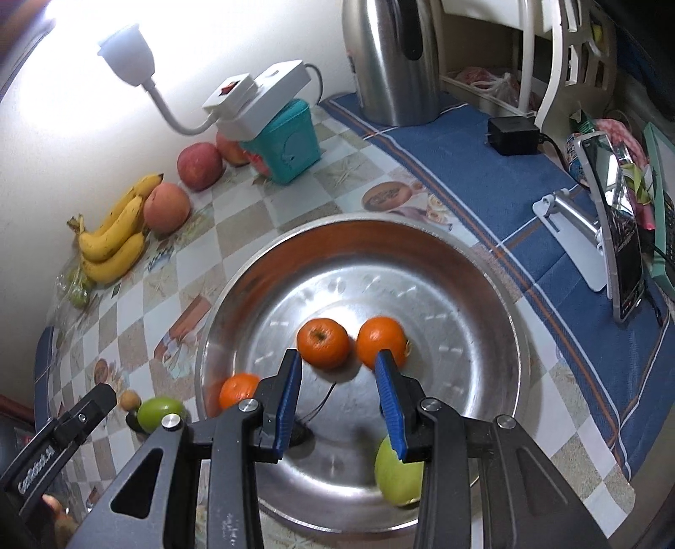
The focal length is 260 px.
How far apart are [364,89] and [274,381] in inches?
14.77

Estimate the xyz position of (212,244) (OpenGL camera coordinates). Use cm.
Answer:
(-14.5, 5.4, -27.6)

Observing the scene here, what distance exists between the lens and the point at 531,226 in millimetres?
197

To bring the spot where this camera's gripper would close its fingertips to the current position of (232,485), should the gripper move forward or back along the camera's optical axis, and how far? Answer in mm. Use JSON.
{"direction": "back", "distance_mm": 85}

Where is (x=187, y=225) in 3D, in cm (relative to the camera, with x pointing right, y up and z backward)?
(-20.7, 9.0, -31.1)

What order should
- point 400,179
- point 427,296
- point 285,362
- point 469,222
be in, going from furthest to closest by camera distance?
point 400,179
point 469,222
point 427,296
point 285,362

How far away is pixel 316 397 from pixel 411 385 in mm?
110

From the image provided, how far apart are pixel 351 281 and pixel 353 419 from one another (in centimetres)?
10.9

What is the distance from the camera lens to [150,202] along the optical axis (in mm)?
279

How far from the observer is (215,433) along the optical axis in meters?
0.061

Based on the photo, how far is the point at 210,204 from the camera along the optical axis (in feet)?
1.043

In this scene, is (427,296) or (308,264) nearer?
(427,296)

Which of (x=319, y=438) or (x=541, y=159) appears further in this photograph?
(x=541, y=159)

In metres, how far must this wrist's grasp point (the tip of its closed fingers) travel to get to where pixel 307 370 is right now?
0.071

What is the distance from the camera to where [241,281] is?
204 mm

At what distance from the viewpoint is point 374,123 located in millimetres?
320

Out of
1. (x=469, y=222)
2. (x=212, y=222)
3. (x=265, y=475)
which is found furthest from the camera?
(x=212, y=222)

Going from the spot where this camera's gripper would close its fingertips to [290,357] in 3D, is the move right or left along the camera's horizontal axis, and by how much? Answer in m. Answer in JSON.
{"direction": "left", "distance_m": 0.021}

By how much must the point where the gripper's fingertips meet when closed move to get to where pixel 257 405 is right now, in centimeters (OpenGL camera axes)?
(-2.7, -0.1, 5.2)

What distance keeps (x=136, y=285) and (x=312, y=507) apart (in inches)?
13.73

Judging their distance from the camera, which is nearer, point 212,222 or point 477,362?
point 477,362

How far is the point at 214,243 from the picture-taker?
0.907 feet

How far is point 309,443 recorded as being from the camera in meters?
0.166

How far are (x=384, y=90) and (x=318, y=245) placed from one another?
252 millimetres

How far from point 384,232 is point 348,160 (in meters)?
0.145

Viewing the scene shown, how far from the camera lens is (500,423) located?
0.203 ft

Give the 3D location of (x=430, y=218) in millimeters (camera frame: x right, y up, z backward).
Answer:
(88, 67, -223)
